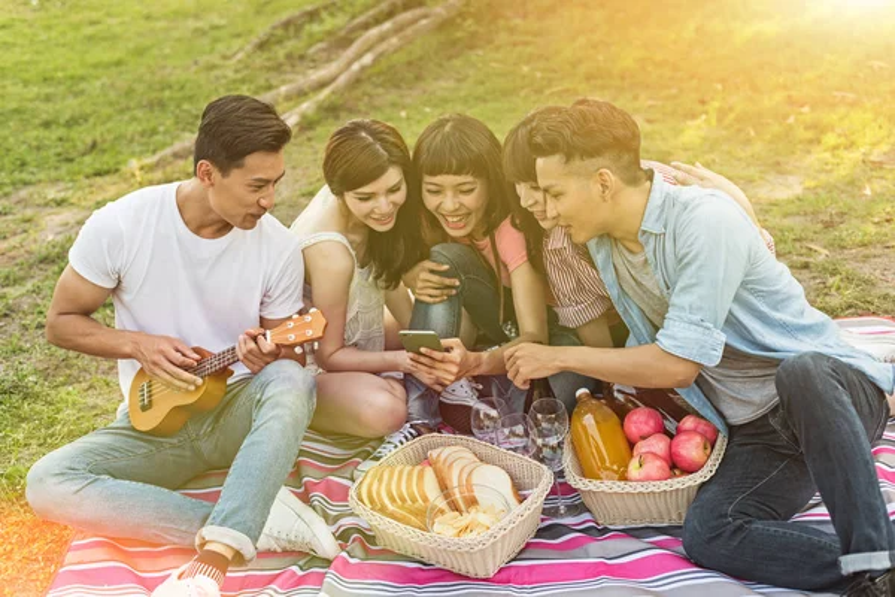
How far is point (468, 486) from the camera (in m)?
3.479
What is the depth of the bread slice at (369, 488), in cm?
353.1
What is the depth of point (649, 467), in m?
3.486
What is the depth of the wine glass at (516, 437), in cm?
388.3
